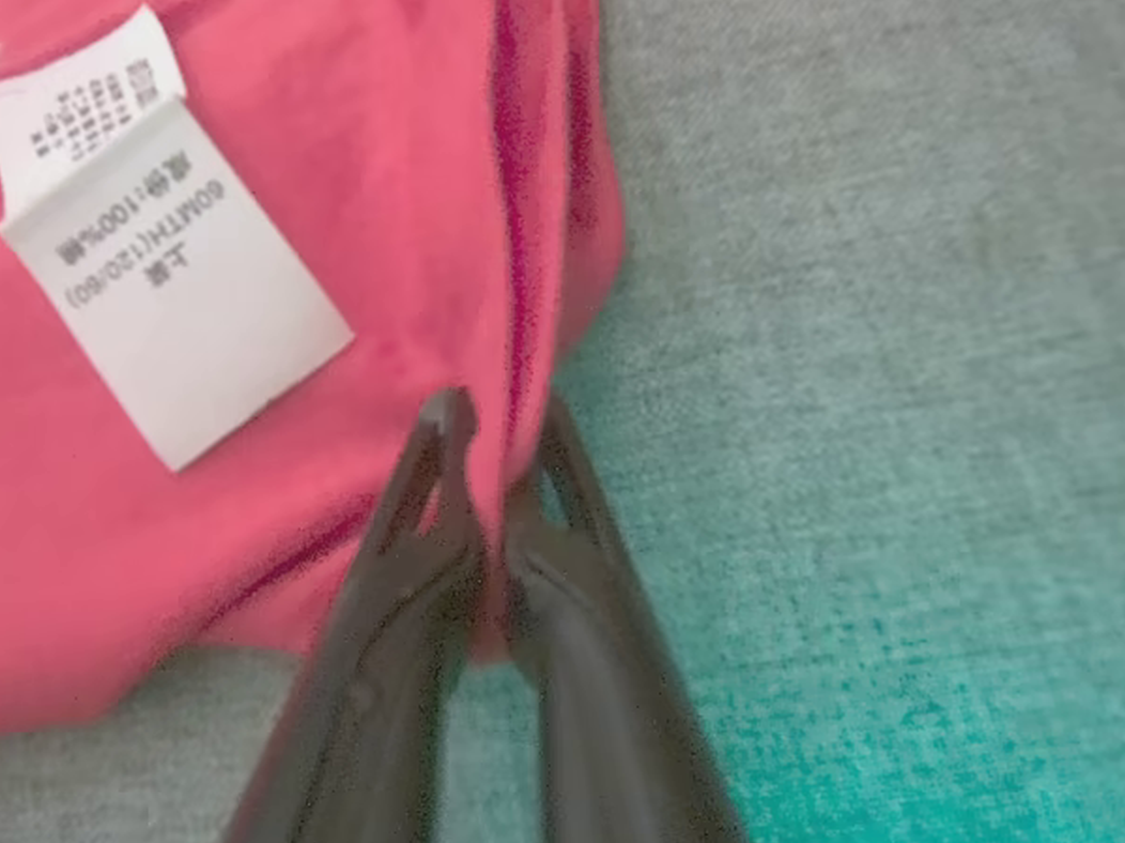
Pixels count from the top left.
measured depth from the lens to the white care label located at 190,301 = 10.1 cm.
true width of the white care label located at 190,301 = 2.5 cm.
